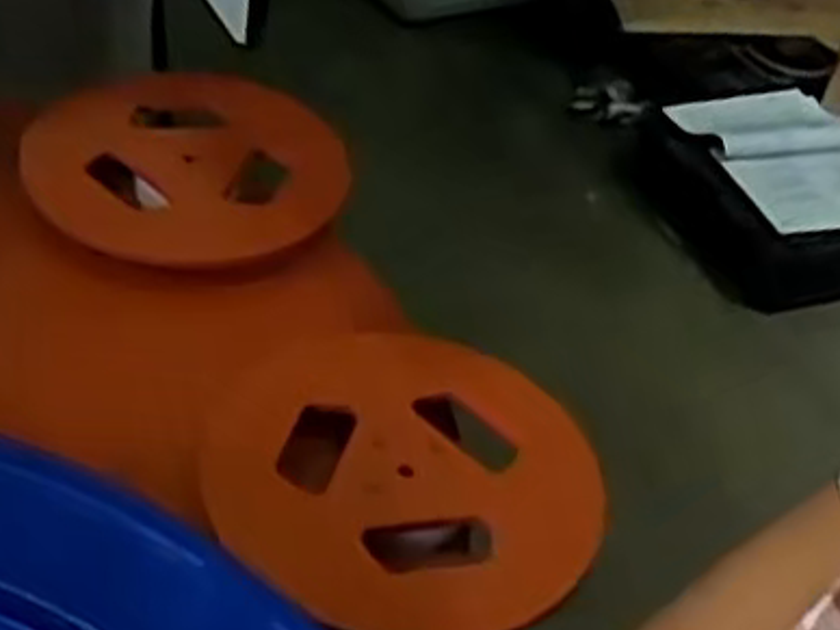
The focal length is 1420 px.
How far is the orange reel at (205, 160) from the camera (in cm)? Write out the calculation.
Edges: (18, 171), (351, 171)
True size: about 28.2 cm
Apparent size = 351 - 18 = 333 px
Depth = focal length * true size / apparent size = 1420 * 28.2 / 333 = 120.3 cm
